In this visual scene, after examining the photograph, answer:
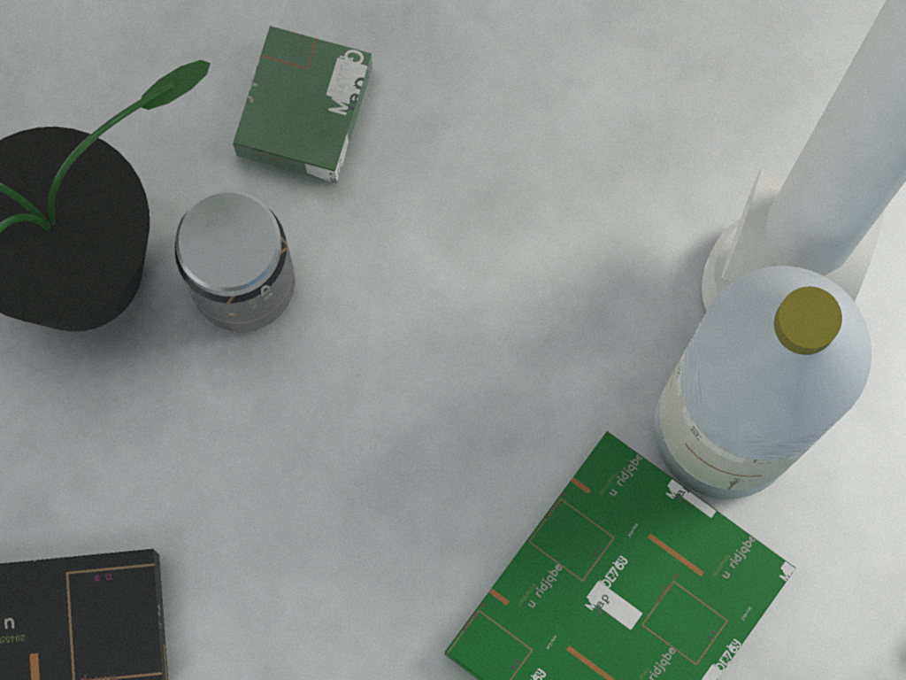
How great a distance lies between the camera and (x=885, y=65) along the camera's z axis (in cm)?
92.1

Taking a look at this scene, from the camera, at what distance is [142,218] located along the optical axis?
4.171ft

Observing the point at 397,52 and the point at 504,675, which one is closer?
the point at 504,675

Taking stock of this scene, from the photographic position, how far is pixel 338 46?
1374 mm

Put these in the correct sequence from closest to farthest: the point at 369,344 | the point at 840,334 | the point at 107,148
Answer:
the point at 840,334 < the point at 107,148 < the point at 369,344

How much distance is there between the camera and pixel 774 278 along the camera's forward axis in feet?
3.66

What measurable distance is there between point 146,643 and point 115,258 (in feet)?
0.73

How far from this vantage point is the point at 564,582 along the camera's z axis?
1308 millimetres

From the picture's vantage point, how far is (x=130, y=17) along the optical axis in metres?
1.41

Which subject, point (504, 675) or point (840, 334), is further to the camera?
point (504, 675)

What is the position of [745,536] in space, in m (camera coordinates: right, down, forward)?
(0.172, 0.115, 1.314)

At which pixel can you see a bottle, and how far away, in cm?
(762, 381), 109.2 cm

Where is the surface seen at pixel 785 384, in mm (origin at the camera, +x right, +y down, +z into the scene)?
(162, 22, 1087)

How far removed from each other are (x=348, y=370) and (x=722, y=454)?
10.31 inches

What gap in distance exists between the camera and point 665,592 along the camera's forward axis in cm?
130.7

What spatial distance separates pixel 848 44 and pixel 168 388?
1.561 feet

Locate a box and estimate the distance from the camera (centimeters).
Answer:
(303, 104), 136.6 centimeters

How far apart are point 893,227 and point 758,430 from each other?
311mm

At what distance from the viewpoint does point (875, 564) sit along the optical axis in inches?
52.70
